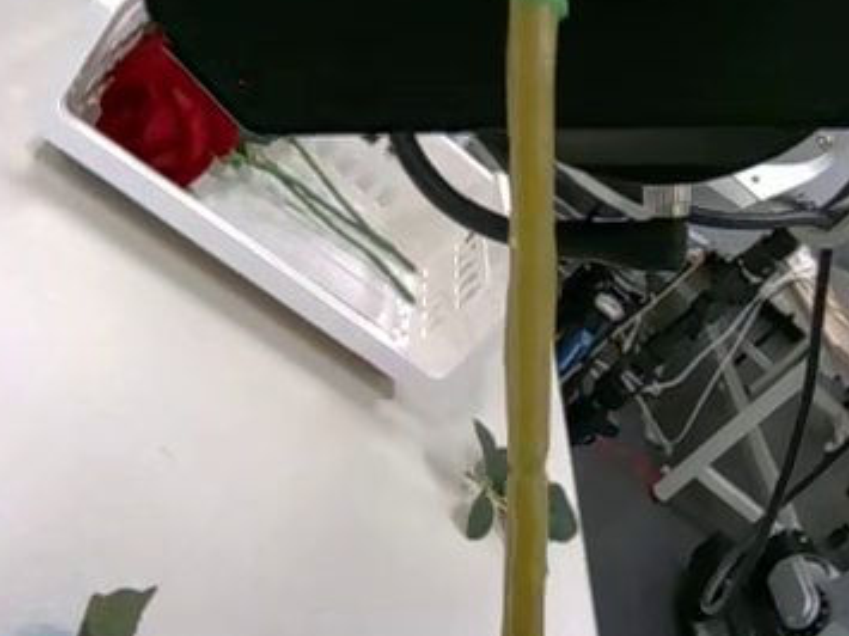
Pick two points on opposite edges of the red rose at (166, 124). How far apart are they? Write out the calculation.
Actual size ≈ 9.8 cm
Endpoints: (115, 65), (204, 168)
Apparent size = √((204 - 115)² + (168 - 65)²) = 136 px
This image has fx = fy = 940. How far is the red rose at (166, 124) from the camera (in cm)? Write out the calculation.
Distance = focal length · actual size / apparent size = 940 · 9.8 / 136 = 67.7 cm
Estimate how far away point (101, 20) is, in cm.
59.3
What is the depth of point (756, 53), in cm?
9.8
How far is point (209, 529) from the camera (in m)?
0.486
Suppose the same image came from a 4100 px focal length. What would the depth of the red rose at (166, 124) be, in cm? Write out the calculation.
Distance = focal length · actual size / apparent size = 4100 · 9.8 / 136 = 295.4 cm
